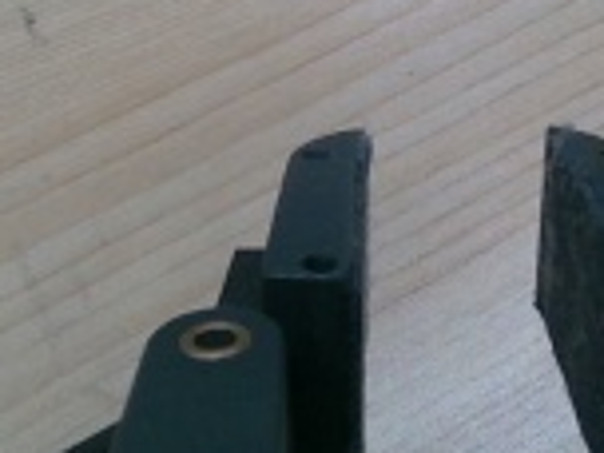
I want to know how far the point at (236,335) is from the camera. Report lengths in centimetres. 6.9 centimetres
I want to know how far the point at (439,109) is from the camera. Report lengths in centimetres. 19.0 centimetres
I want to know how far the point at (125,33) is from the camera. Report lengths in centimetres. 21.1 centimetres
